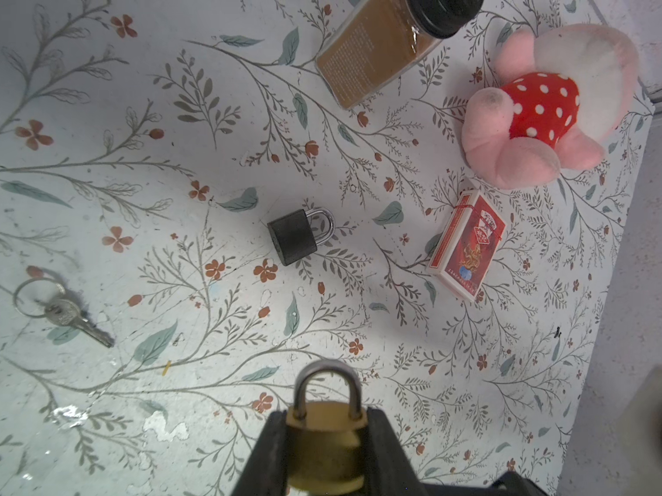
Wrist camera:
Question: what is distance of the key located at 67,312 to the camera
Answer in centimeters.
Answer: 16.6 cm

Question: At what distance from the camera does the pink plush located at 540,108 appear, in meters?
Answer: 0.249 m

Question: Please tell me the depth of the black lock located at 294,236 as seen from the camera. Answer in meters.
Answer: 0.213 m

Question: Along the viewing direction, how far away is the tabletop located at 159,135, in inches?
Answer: 7.1 in

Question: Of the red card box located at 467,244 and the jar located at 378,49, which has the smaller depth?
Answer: The jar

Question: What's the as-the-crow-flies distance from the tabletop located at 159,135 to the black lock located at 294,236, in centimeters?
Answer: 10.2 cm

